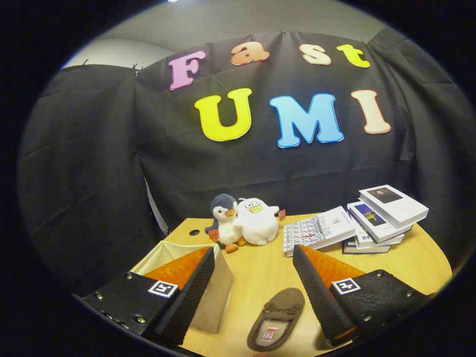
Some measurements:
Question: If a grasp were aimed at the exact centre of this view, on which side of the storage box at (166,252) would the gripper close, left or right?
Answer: right

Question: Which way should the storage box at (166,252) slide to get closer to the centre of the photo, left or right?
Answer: right

